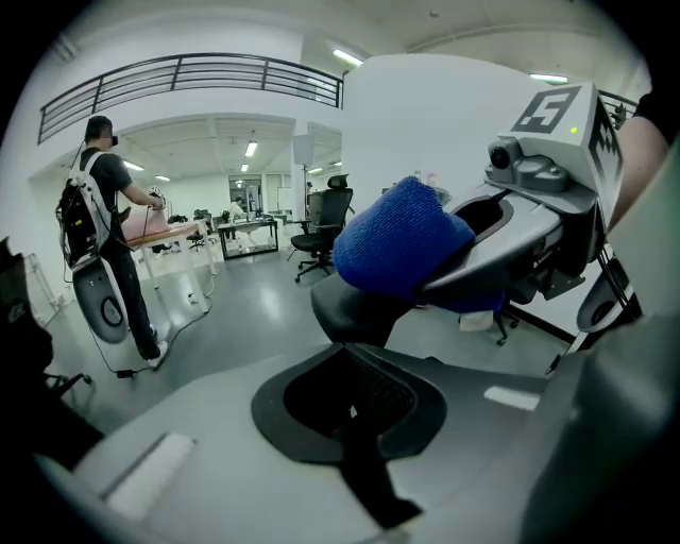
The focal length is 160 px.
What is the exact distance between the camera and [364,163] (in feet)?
7.983

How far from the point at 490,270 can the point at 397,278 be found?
54 mm

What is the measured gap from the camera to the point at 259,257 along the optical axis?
253.0 centimetres

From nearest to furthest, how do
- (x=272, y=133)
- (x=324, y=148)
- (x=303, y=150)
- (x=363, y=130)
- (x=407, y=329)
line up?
(x=407, y=329)
(x=303, y=150)
(x=363, y=130)
(x=272, y=133)
(x=324, y=148)

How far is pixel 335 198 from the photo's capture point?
6.142 feet

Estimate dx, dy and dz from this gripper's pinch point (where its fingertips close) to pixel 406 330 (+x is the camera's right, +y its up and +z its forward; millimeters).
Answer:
(486, -443, 1042)

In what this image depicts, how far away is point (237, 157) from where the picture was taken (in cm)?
391.2

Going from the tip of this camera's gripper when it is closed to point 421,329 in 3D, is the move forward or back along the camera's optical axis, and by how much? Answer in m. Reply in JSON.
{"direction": "forward", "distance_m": 1.046}

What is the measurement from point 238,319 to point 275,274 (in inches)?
33.82

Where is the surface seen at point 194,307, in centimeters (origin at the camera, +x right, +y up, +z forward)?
(-148.1, -40.6, 125.2)

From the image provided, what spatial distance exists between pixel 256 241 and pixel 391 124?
3140 millimetres

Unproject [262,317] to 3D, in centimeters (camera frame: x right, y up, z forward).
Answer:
(-68.3, -42.9, 126.3)

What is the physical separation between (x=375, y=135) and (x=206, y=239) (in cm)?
286.7

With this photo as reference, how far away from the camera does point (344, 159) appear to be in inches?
111.13

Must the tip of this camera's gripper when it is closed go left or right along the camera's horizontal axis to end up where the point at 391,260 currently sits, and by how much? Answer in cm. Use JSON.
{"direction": "right", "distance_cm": 1.9}

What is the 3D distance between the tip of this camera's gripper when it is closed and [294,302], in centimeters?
146.9

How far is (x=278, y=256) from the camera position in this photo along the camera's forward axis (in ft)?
8.548

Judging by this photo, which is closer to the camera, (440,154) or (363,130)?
(440,154)

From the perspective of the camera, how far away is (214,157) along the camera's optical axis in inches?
134.34

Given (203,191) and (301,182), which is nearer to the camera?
(301,182)

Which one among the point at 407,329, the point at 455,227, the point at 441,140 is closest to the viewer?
the point at 455,227

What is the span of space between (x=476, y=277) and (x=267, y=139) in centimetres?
469.5

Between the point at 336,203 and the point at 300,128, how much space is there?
184.8 cm

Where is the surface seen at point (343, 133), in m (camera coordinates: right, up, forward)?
(0.021, 2.694, 2.680)

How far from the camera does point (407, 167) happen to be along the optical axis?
185.5 centimetres

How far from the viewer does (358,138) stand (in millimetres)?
2409

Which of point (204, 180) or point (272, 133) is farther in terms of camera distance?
point (204, 180)
